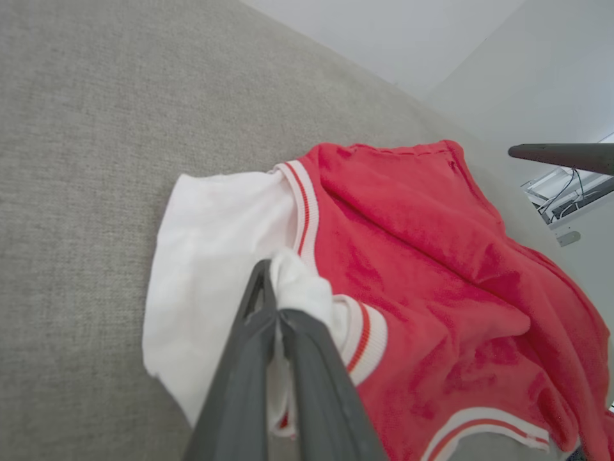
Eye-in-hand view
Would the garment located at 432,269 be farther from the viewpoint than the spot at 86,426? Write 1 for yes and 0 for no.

1

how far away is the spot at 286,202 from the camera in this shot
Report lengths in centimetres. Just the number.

16.3

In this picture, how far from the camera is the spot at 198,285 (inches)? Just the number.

4.8

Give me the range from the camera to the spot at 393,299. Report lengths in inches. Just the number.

7.3

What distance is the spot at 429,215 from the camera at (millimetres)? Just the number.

225

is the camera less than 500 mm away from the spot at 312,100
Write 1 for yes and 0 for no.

1

